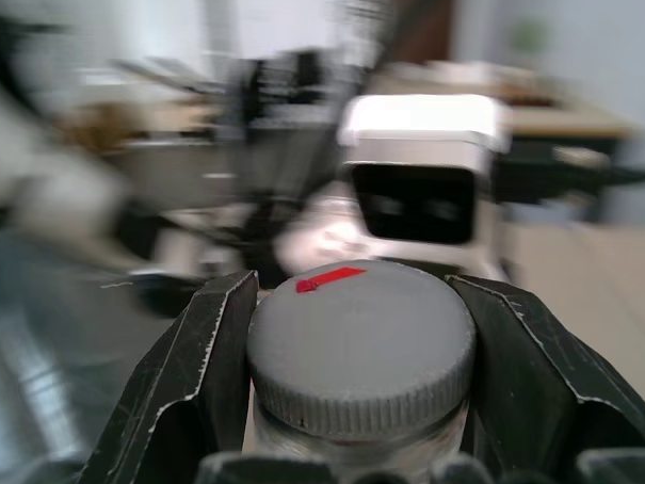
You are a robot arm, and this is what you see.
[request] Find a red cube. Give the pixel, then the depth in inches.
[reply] Can't see any red cube.
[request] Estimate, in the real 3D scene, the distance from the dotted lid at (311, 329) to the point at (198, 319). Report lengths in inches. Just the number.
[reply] Dotted lid not found.
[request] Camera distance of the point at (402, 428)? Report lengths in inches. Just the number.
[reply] 2.8
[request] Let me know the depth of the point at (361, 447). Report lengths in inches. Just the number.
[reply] 2.8
